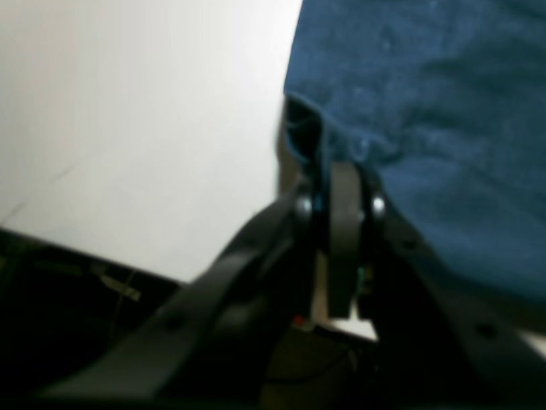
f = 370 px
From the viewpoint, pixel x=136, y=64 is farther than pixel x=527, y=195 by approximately 2.2cm.
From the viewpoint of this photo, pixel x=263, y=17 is 15.9cm away.
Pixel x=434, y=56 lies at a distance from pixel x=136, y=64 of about 12.4cm.
